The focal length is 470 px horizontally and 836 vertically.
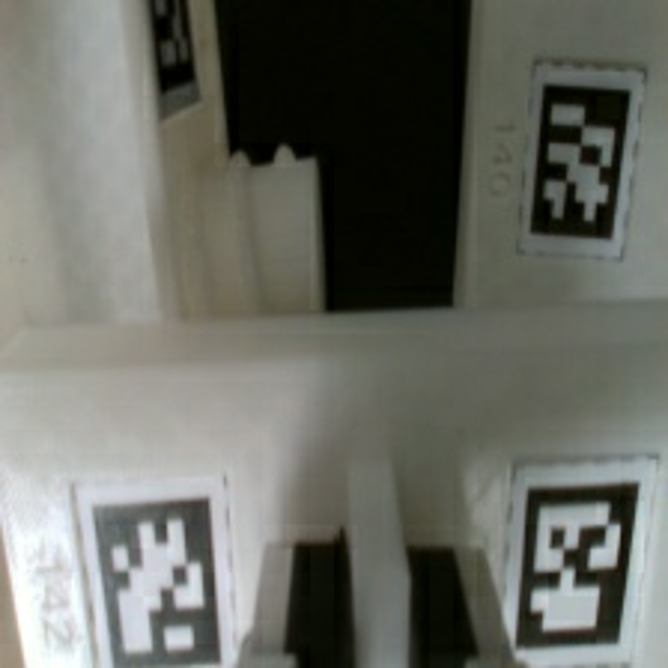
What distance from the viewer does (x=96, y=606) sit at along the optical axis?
0.080m

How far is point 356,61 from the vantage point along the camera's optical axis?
0.392 ft

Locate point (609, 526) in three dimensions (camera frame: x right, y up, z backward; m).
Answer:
(0.044, -0.018, -0.077)

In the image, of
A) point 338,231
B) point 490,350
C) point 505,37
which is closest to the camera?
point 490,350

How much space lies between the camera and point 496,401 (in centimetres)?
7.3

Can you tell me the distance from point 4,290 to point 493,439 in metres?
0.130

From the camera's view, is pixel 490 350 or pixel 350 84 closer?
pixel 490 350

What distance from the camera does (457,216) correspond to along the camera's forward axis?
0.407ft

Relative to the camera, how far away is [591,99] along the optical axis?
10.8 cm

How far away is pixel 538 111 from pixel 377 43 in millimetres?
40

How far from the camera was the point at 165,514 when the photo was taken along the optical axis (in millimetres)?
77

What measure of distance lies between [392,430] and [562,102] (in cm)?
6.7

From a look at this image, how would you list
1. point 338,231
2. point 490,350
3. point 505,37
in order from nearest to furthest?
point 490,350 → point 505,37 → point 338,231

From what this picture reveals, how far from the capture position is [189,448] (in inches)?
2.93

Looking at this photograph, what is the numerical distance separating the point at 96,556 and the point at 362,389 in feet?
0.153

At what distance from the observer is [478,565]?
0.243 feet

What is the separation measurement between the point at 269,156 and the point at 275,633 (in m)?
0.073

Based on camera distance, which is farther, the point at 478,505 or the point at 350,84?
the point at 350,84

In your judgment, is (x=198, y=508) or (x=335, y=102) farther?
(x=335, y=102)

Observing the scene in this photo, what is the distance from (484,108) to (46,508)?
0.323 ft

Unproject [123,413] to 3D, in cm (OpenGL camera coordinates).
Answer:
(-3.3, -0.7, -7.3)

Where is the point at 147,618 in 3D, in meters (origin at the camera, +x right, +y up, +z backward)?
(-0.033, -0.028, -0.080)

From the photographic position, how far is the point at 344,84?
4.75 inches
